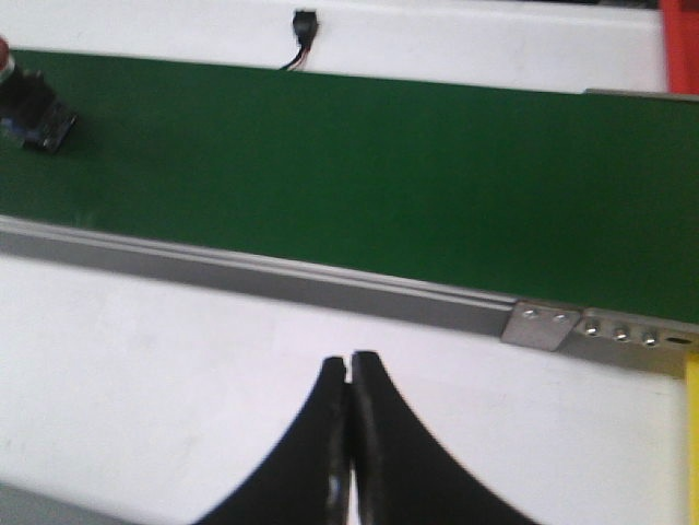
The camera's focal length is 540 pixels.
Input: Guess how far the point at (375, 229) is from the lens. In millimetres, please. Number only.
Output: 313
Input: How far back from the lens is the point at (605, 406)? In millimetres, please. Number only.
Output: 322
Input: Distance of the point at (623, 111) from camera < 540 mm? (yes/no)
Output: Yes
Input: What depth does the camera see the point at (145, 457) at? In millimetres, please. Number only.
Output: 335
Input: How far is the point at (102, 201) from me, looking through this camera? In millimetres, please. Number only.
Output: 342
